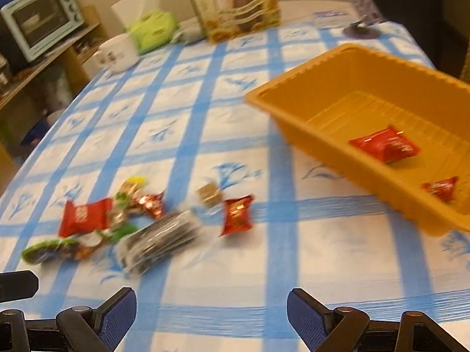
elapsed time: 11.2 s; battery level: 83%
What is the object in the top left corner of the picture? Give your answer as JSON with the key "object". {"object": "toaster oven or microwave"}
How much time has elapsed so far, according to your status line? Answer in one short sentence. 11.2 seconds have elapsed so far.
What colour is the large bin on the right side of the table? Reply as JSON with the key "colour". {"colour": "orange-yellow"}
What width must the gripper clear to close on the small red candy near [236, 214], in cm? 2.6 centimeters
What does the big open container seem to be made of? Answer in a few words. Plastic
